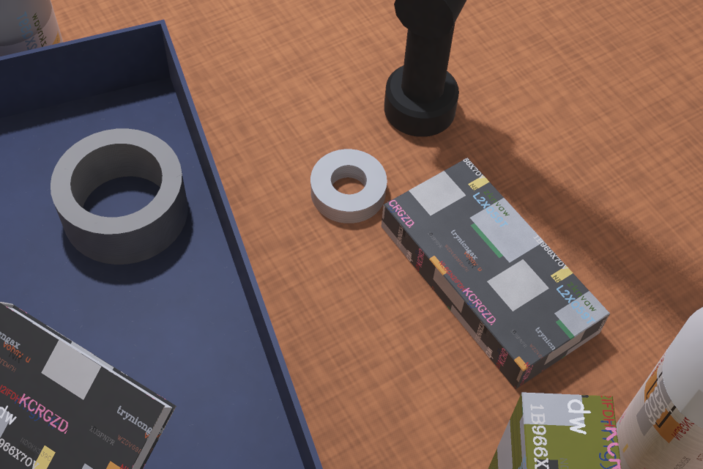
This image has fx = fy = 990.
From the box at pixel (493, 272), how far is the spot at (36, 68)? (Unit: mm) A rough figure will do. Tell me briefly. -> Close to 442 millimetres.
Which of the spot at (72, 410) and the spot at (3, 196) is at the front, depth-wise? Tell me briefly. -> the spot at (72, 410)
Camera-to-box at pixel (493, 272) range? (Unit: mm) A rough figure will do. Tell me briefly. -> 809 millimetres or so.
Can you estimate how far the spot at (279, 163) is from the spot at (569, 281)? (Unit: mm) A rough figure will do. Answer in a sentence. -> It comes to 282 millimetres.
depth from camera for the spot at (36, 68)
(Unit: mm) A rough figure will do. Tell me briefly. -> Close to 885 millimetres.
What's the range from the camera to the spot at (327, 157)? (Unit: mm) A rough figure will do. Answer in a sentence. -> The depth is 887 millimetres.
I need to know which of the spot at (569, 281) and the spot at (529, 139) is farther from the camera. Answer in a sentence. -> I think the spot at (529, 139).
